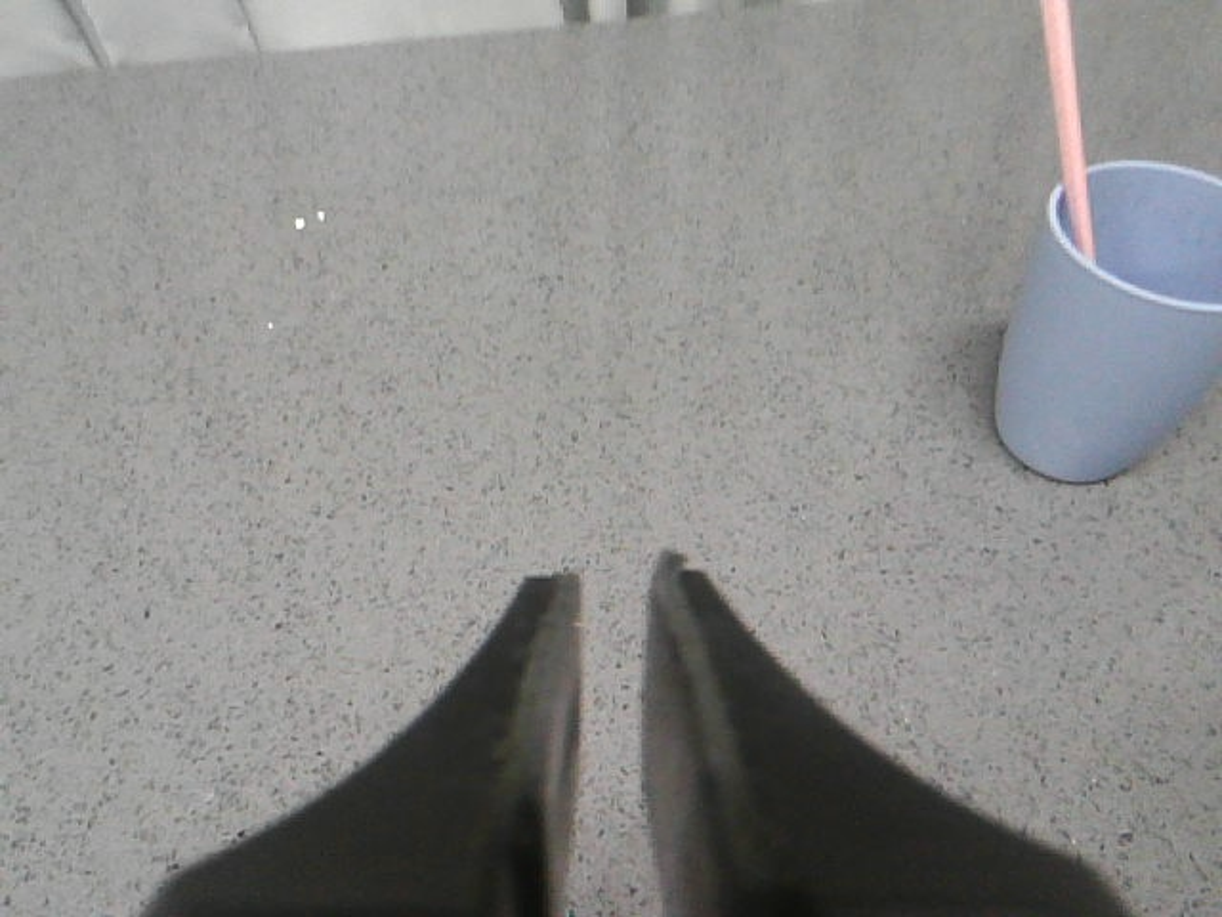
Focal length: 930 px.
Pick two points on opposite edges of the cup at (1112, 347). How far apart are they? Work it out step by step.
Actual size ≈ 12.0 cm
Endpoints: (1099, 480), (1131, 161)
Size in pixels = √((1131 - 1099)² + (480 - 161)²) = 321 px
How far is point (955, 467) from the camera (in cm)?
38.1
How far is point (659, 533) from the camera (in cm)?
36.0
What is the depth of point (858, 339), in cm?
43.0
